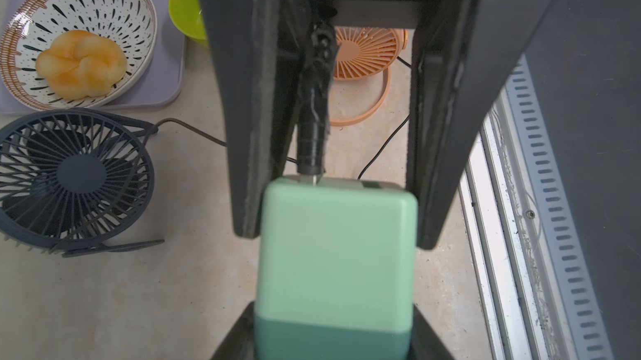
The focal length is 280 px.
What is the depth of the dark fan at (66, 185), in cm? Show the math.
Real span ≈ 12.8 cm
Opposite edges: (62, 110), (71, 256)
Span in the image = sqrt((71 - 62)^2 + (256 - 110)^2) = 146 px
Depth = focal length * real span / span in the image = 280 * 12.8 / 146 = 24.5 cm
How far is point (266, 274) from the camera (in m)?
0.068
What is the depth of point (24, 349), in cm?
30.8
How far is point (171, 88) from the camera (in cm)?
37.7
